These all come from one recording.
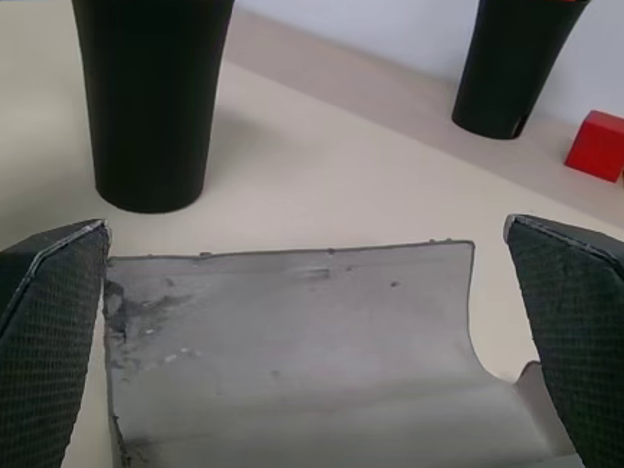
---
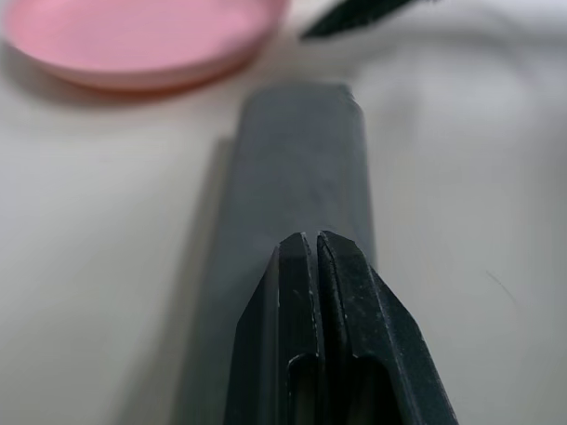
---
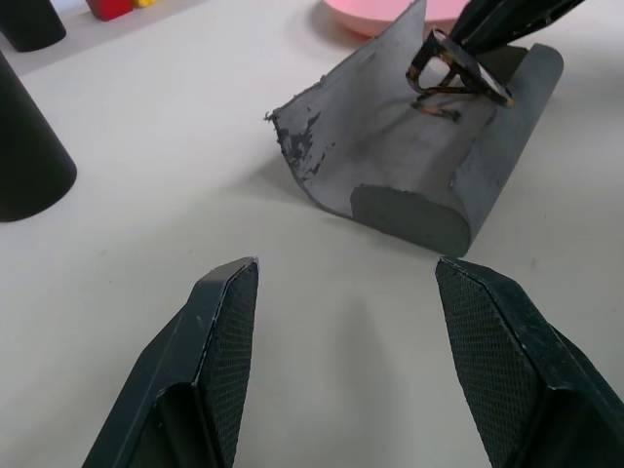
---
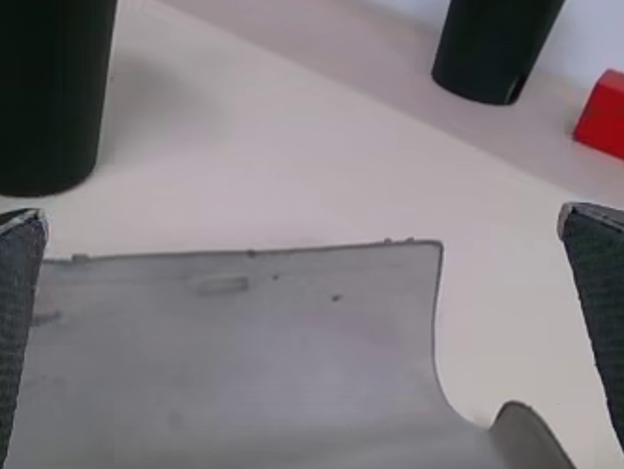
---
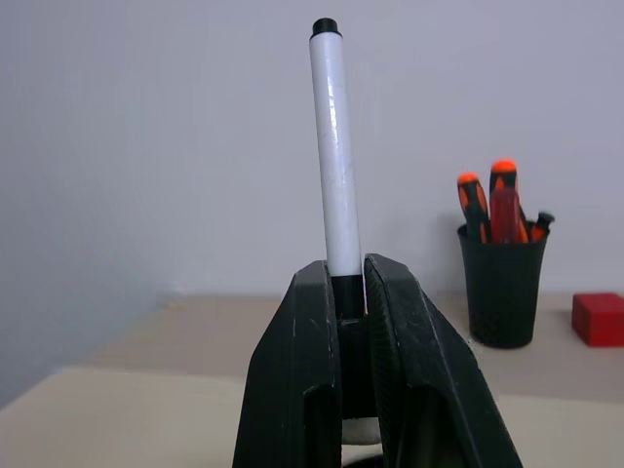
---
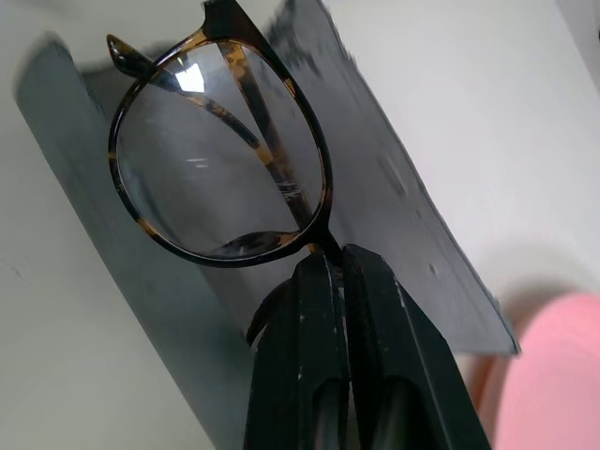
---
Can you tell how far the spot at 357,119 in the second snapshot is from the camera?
Around 15.3cm.
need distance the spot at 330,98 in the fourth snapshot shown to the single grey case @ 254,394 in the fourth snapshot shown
I'd say 25.5cm.
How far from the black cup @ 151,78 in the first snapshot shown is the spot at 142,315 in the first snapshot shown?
That's roughly 11.6cm.
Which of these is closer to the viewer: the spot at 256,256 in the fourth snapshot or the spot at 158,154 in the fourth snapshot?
the spot at 256,256 in the fourth snapshot
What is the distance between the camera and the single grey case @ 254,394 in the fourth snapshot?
Depth: 22.0cm.
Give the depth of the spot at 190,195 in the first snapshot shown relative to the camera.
Roughly 31.4cm.
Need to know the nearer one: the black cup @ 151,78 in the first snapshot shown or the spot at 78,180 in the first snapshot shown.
Closer: the black cup @ 151,78 in the first snapshot shown
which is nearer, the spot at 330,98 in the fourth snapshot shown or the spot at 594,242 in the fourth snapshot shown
The closer one is the spot at 594,242 in the fourth snapshot shown.
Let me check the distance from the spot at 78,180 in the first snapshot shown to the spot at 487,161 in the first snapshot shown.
approx 29.7cm
